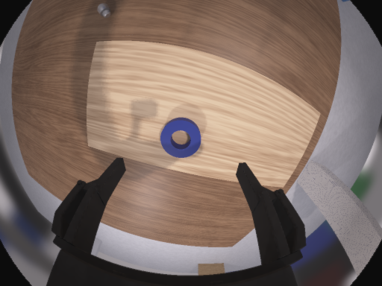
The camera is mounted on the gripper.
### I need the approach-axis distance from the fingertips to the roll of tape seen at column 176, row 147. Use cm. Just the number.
9.7

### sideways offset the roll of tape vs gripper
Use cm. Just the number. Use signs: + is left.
+1.3

